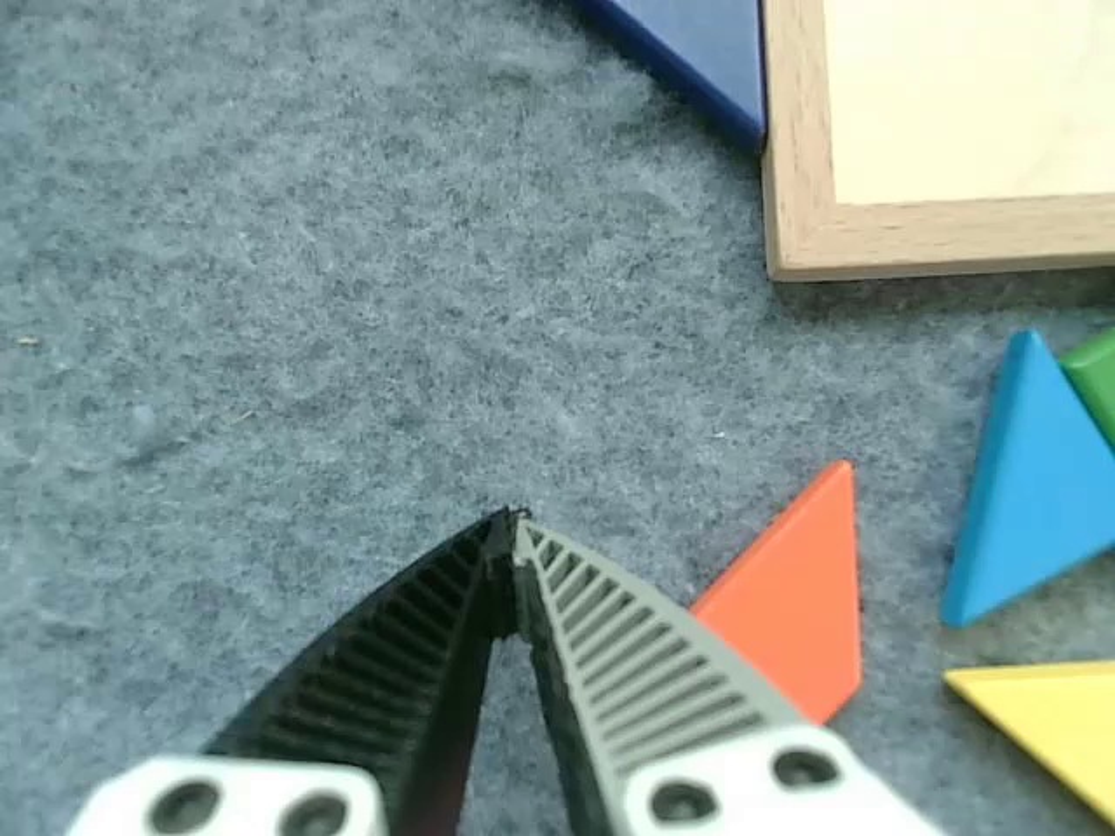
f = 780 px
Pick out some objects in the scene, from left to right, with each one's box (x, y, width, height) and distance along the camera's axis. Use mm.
dark blue triangle block: [578, 0, 189, 153], 127 mm
orange triangle block: [692, 462, 170, 261], 120 mm
wooden tray: [763, 0, 352, 280], 124 mm
blue triangle block: [943, 331, 172, 296], 119 mm
yellow triangle block: [944, 662, 171, 164], 116 mm
green block: [1061, 327, 54, 119], 119 mm

